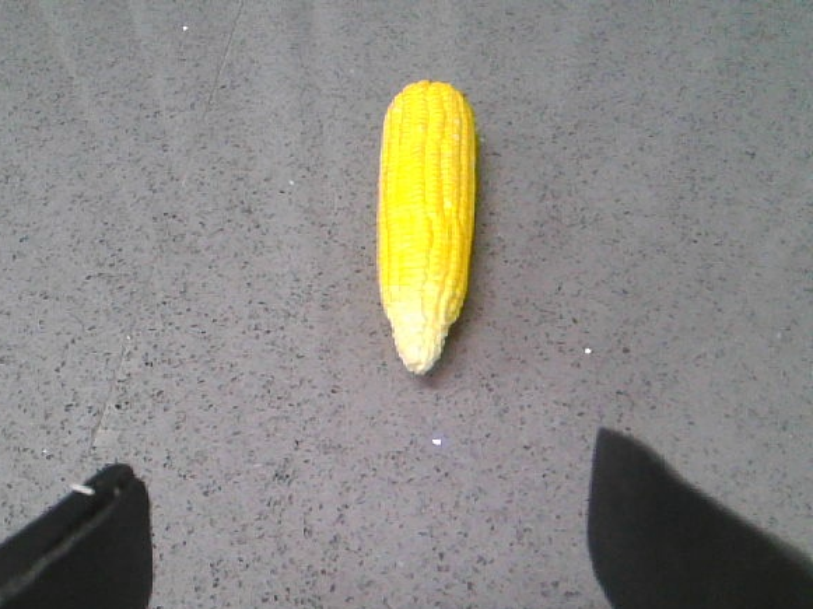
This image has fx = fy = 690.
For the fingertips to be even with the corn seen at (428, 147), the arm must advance 10.2 in.
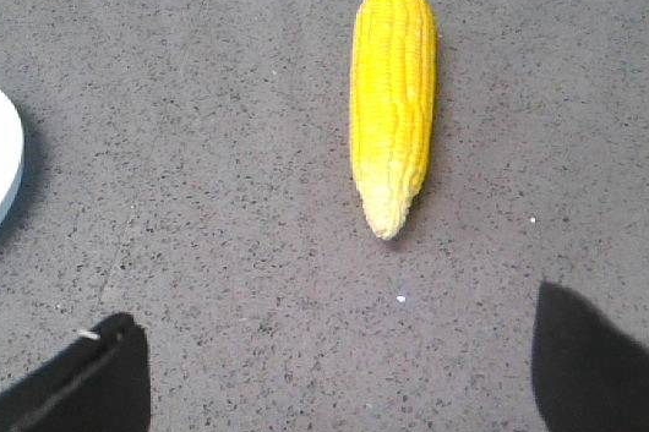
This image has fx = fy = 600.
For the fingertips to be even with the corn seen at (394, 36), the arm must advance 10.4 in.
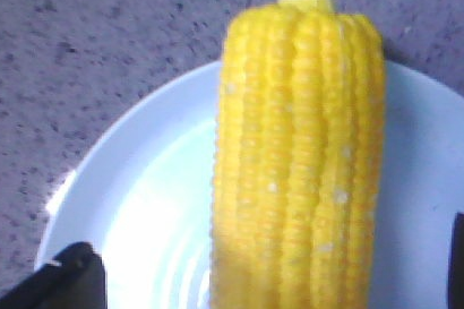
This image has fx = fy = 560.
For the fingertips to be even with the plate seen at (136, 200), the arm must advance 3.5 in.
